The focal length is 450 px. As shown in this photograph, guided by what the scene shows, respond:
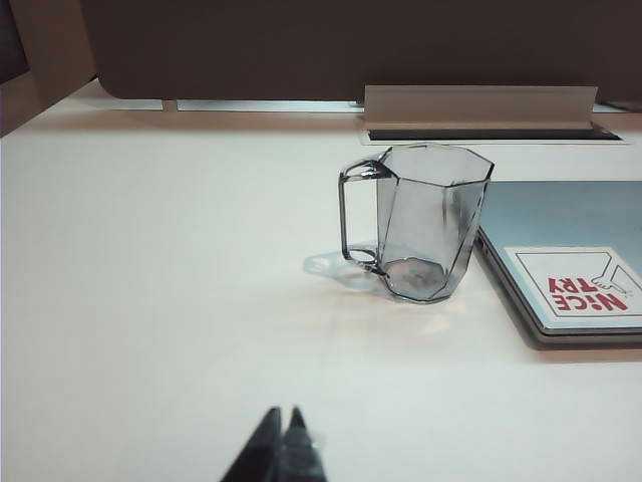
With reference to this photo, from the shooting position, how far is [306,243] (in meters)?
0.419

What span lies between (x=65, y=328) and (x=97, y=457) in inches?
4.54

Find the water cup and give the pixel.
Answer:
[429, 220]

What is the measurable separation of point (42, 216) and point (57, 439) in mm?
281

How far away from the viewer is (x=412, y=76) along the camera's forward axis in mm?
728

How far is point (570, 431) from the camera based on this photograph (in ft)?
0.844

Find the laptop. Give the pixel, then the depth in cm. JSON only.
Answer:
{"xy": [578, 251], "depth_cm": 37.8}

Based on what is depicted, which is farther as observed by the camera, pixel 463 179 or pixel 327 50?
pixel 327 50

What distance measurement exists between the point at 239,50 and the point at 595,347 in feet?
2.043

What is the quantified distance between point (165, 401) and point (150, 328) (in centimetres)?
6.7

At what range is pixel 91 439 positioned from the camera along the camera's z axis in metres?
0.249

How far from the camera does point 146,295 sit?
0.353 metres

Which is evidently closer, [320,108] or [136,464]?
[136,464]

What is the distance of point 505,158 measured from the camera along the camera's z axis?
23.91 inches

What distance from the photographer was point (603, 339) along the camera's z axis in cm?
30.6

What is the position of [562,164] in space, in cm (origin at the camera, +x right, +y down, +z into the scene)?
(30.1, -10.1, 59.2)

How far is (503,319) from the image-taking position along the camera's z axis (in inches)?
13.22

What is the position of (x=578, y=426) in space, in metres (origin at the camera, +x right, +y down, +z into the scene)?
(0.141, 0.105, 0.260)

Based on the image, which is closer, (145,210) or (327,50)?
(145,210)
